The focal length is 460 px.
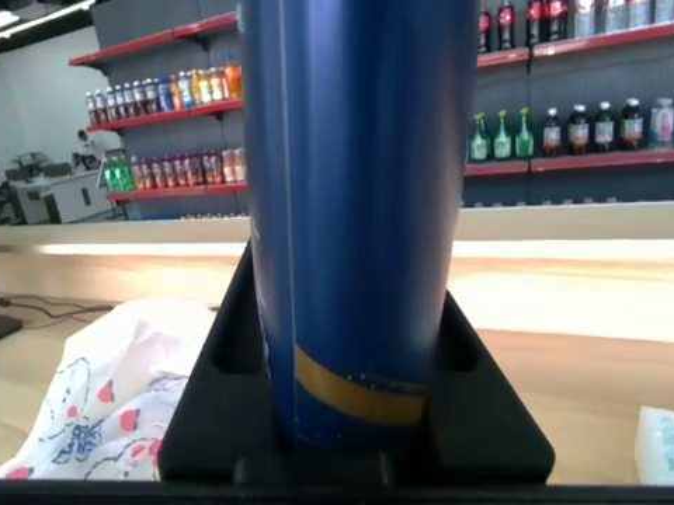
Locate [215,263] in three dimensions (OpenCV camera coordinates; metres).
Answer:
(-0.221, 0.020, 0.815)

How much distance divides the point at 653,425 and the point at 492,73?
197.2 centimetres

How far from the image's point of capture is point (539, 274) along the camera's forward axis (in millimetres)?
611

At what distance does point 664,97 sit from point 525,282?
5.902ft

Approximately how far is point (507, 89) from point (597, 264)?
1.76 m

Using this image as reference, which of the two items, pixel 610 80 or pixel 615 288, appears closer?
pixel 615 288

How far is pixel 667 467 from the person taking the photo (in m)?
0.37

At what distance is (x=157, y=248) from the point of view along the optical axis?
0.74 meters

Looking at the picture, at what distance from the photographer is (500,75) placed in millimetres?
2089

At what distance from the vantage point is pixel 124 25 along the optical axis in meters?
2.52

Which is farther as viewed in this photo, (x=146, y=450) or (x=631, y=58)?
(x=631, y=58)

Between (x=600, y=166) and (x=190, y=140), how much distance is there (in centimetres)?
216.0

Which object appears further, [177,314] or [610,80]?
[610,80]

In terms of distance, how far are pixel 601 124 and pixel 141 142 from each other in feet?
8.24

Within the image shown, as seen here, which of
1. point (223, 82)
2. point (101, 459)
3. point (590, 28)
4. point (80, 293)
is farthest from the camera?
point (223, 82)

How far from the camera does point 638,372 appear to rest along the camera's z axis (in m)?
0.54

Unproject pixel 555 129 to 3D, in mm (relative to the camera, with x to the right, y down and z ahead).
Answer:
(888, -503, 1949)

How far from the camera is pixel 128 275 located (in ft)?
2.99

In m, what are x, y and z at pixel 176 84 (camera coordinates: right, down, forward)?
(-0.875, -0.914, 2.413)

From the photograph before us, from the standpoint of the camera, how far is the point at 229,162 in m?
2.47

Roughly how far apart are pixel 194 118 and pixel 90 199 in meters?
2.61

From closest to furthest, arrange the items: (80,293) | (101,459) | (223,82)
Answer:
(101,459), (80,293), (223,82)

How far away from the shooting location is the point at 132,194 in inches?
104.09
